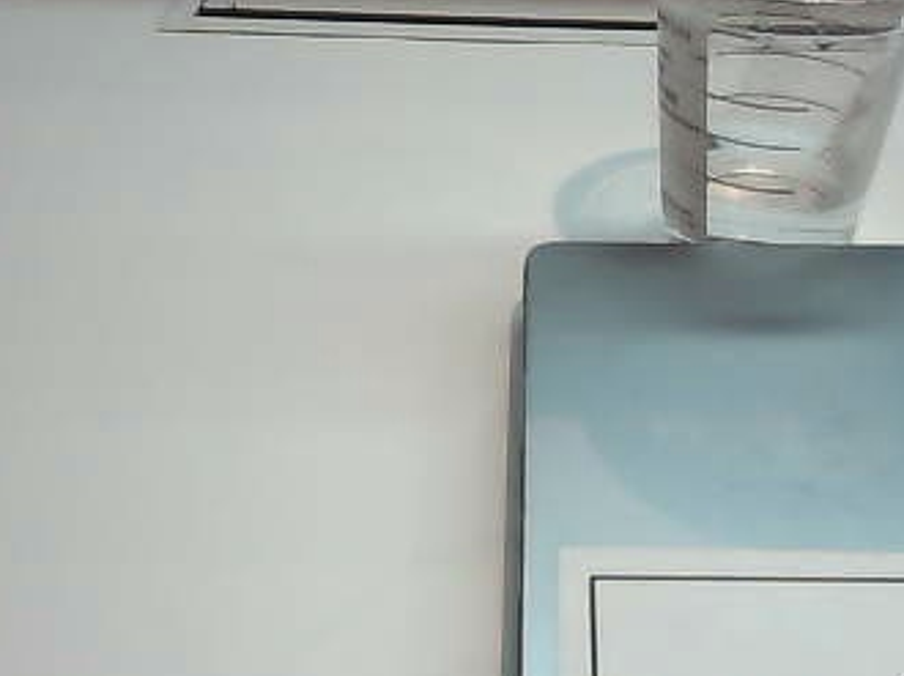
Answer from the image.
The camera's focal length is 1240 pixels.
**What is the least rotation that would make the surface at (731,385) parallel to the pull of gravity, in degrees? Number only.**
89

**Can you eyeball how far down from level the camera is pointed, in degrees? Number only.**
34

